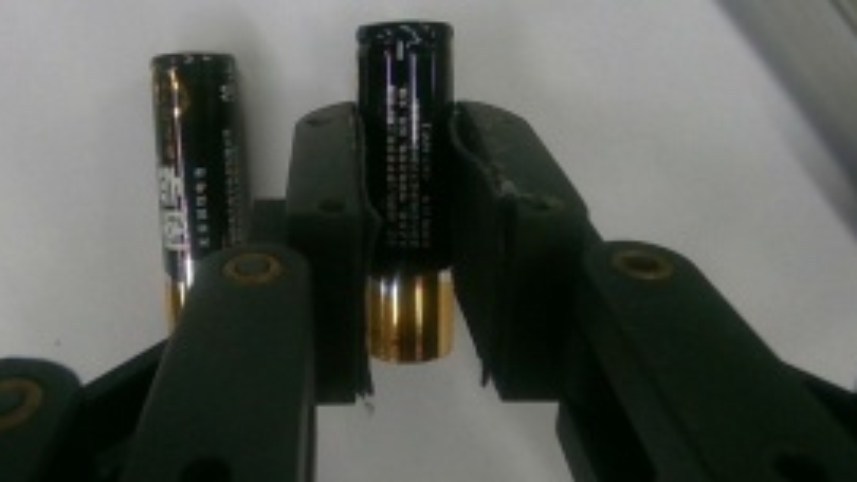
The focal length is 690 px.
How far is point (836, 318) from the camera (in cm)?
11.5
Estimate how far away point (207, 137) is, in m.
0.111
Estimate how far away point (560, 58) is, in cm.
11.6
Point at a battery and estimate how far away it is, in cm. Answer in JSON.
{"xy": [195, 77], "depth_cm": 11.0}
